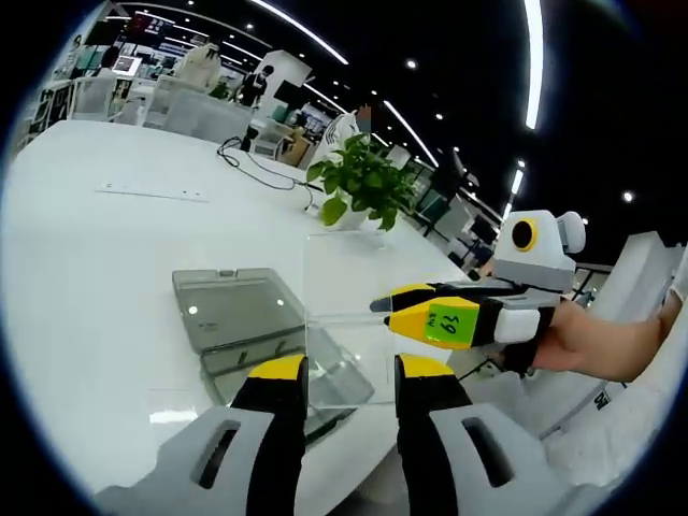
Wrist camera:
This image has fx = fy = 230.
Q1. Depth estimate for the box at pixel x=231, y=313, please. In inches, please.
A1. about 9 in

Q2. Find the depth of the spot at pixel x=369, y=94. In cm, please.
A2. about 427 cm

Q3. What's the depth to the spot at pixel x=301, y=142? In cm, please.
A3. about 415 cm

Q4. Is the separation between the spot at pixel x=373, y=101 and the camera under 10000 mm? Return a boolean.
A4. true

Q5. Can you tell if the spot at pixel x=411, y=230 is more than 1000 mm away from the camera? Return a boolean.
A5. true

